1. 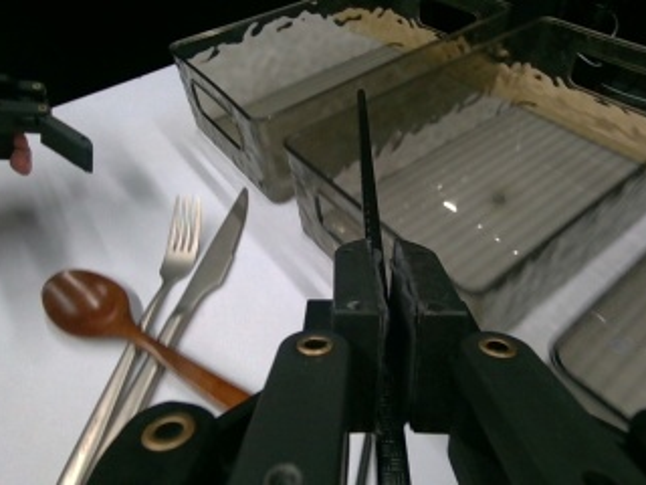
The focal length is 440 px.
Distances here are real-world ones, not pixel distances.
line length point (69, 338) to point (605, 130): 422 mm.
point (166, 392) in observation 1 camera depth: 247 mm.
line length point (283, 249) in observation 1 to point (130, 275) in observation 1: 108 mm.
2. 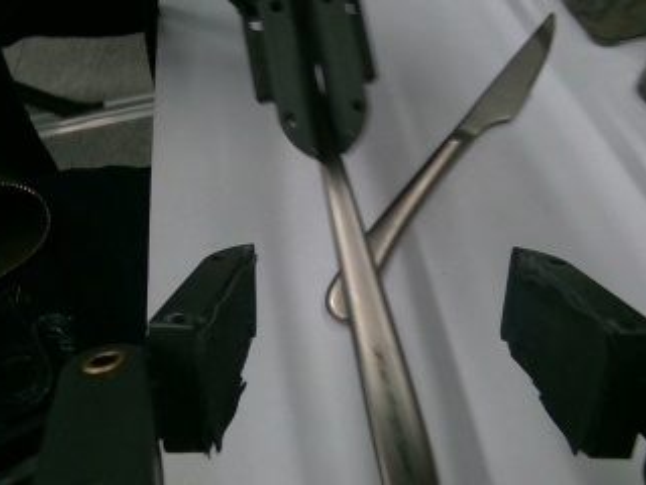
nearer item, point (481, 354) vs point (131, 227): Point (481, 354).
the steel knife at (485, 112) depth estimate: 223 mm.
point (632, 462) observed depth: 131 mm.
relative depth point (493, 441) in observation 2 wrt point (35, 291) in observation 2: -132 mm.
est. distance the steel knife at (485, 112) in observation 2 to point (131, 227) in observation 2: 235 mm.
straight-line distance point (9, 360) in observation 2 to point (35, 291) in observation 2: 48 mm.
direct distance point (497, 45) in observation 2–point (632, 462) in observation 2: 219 mm.
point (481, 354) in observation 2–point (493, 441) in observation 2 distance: 30 mm.
